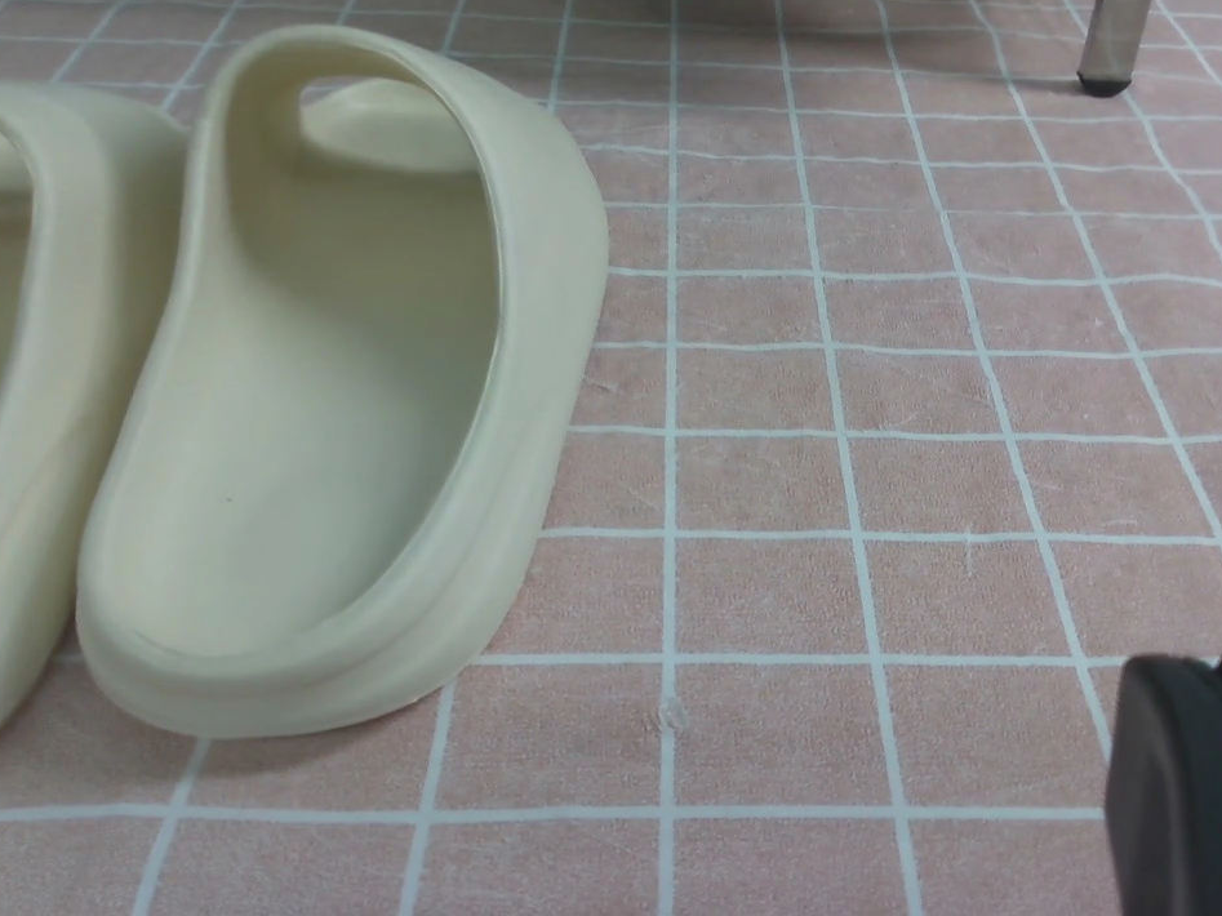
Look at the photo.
The real width of the shoe at column 320, row 507 is roughly 9.8 centimeters.
In this image, the depth of the shoe at column 320, row 507 is roughly 27.7 centimeters.
